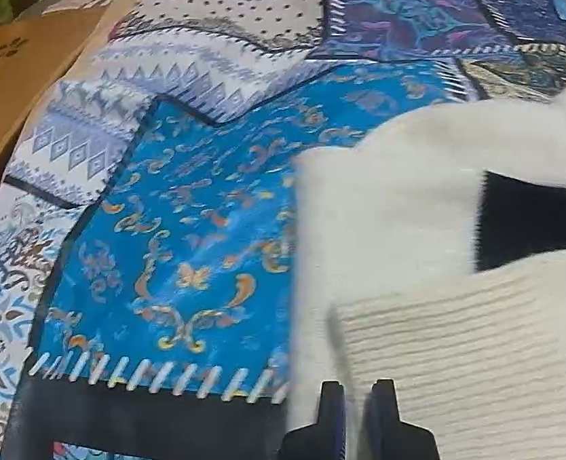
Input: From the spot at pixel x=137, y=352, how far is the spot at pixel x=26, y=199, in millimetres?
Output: 183 mm
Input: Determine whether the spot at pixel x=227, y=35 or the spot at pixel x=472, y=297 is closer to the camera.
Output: The spot at pixel x=472, y=297
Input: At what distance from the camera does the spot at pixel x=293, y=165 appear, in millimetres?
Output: 184 mm
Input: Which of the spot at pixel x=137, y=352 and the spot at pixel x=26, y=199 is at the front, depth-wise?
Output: The spot at pixel x=137, y=352
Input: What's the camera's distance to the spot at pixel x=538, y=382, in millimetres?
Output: 95 mm
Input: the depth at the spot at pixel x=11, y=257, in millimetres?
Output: 196 mm
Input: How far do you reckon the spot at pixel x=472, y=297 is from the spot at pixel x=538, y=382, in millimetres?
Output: 34 mm
